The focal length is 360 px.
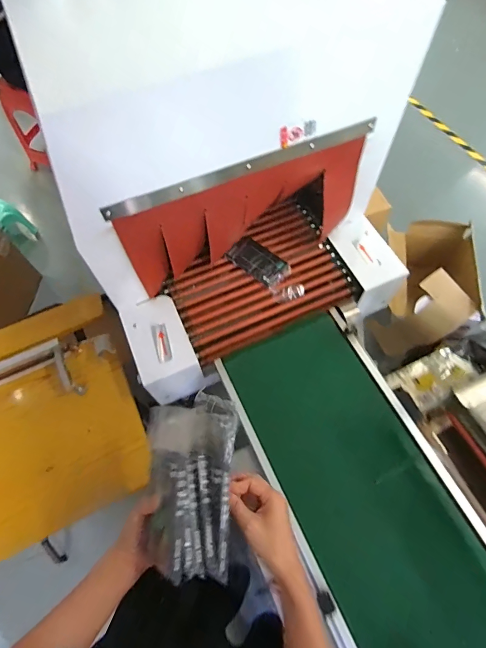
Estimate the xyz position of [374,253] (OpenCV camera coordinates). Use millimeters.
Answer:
(312, -168, 856)

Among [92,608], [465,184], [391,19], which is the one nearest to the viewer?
[92,608]

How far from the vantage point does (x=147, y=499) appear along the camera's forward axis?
467 mm

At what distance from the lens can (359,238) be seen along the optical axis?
876 mm

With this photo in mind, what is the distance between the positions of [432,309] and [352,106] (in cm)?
97.1

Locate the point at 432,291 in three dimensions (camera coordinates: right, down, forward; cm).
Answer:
(71.4, -12.4, 136.1)

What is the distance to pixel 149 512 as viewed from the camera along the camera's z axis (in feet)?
1.500

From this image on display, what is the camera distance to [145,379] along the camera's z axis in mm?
741

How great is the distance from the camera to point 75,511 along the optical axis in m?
0.722

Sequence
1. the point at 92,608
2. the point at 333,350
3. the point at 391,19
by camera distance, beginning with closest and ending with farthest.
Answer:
the point at 92,608 → the point at 391,19 → the point at 333,350

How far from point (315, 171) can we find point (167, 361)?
48.5 cm

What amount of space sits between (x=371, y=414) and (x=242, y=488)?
36.8cm

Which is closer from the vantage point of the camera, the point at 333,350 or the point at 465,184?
the point at 333,350

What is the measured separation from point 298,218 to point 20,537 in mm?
922

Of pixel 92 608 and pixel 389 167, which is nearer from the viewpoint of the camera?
pixel 92 608

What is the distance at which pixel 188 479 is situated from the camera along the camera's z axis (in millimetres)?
463

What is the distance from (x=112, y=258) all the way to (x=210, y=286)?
24.9 cm

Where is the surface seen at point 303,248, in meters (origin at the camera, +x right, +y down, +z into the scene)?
(0.151, -0.188, 0.891)

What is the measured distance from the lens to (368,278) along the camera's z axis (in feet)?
2.729

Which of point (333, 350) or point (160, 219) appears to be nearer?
point (160, 219)

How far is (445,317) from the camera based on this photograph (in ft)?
4.450

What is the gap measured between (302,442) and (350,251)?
0.457m

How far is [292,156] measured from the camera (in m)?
0.644
